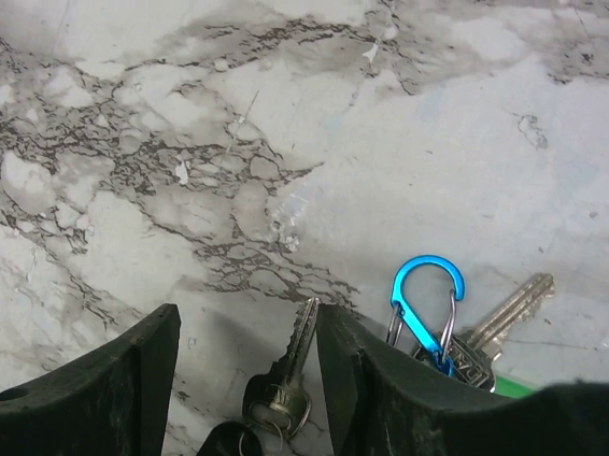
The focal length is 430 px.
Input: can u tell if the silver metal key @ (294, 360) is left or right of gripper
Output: right
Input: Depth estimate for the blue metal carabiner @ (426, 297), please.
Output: 5.7 inches
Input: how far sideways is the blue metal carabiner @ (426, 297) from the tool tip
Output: 2.4 inches to the right
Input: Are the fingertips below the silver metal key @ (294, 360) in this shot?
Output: no
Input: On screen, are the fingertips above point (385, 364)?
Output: yes
